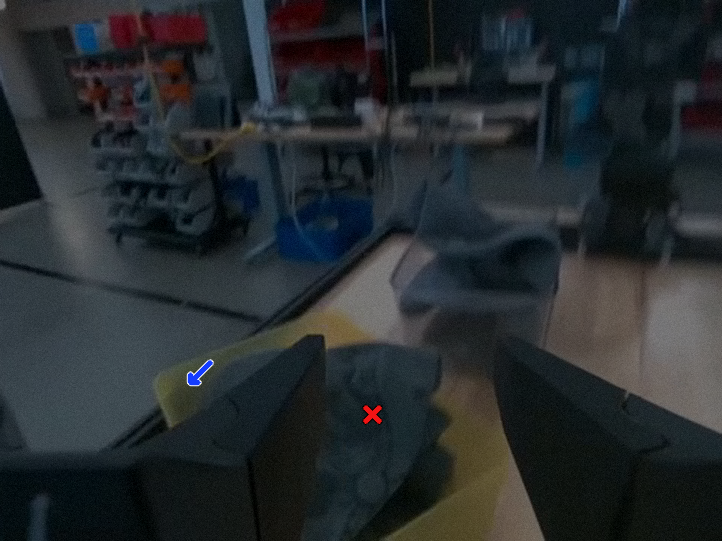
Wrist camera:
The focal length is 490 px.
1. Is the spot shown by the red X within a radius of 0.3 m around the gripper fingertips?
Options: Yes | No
Yes
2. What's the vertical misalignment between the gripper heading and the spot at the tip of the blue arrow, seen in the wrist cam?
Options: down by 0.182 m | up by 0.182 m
down by 0.182 m
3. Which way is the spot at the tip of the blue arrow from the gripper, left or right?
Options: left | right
left
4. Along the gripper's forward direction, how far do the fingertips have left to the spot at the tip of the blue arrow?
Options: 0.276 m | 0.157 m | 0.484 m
0.276 m
